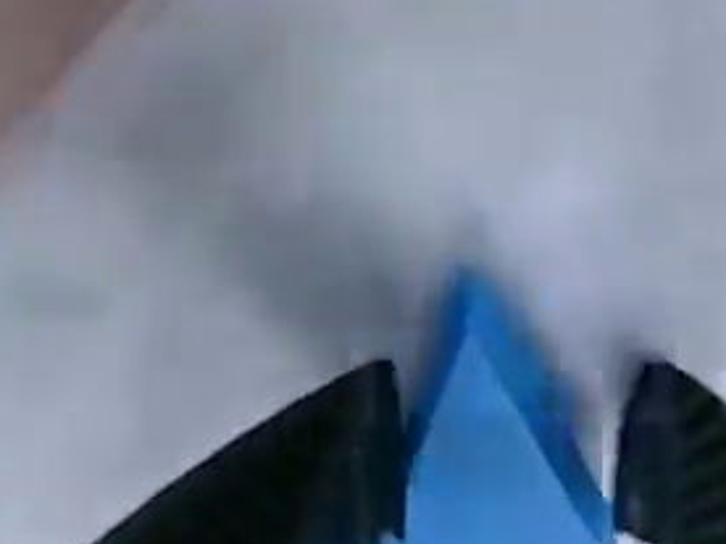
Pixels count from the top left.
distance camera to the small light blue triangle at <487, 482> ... 0.118 m
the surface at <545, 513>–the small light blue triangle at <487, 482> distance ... 0.007 m
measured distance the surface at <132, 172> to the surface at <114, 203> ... 0.004 m
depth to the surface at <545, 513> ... 0.119 m
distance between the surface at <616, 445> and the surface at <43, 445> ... 0.062 m
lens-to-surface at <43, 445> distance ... 0.134 m
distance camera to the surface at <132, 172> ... 0.118 m
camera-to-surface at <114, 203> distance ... 0.119 m
